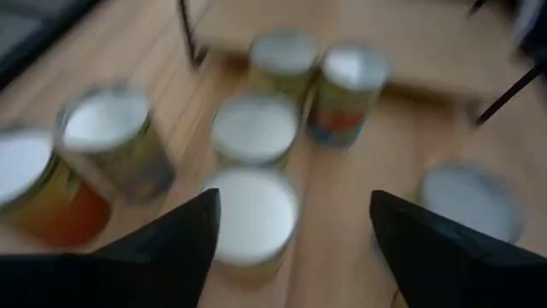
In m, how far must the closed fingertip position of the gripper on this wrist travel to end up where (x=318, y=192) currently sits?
0.18

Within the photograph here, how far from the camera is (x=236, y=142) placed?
0.20 m

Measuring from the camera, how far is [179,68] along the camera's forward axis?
0.37m

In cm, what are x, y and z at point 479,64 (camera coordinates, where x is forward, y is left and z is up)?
(35.8, -26.7, 12.0)

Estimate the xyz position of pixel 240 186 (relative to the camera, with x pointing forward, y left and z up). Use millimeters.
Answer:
(180, 23, -20)

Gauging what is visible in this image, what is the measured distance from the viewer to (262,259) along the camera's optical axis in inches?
6.38

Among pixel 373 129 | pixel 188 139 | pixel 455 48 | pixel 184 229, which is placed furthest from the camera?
pixel 455 48

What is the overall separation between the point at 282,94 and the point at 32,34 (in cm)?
35.5

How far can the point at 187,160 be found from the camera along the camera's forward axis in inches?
11.69

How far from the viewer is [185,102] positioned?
0.34 m

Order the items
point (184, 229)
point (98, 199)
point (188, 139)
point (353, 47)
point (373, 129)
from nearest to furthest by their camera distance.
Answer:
1. point (184, 229)
2. point (98, 199)
3. point (353, 47)
4. point (188, 139)
5. point (373, 129)

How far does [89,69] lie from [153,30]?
11.0 centimetres

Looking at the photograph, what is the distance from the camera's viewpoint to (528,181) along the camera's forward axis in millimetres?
318

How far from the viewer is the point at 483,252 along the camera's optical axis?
6.1 cm

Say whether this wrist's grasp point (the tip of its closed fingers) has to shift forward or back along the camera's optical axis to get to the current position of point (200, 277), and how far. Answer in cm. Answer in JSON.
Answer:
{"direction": "back", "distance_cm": 2.5}

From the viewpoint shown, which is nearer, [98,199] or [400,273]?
[400,273]

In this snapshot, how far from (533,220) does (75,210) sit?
44.1cm

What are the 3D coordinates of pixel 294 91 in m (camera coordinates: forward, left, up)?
(0.282, -0.019, 0.067)

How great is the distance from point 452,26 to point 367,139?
0.23 metres

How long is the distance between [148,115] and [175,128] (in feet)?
0.36

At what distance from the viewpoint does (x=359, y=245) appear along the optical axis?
263 millimetres

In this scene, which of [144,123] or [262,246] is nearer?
[262,246]

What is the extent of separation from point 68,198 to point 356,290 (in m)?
0.24

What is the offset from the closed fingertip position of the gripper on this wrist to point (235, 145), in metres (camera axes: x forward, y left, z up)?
(0.087, 0.039, 0.027)

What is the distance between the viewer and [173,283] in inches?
2.63

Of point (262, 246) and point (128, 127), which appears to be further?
point (128, 127)

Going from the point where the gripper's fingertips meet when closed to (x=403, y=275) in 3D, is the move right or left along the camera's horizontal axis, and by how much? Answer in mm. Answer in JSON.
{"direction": "right", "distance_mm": 30}
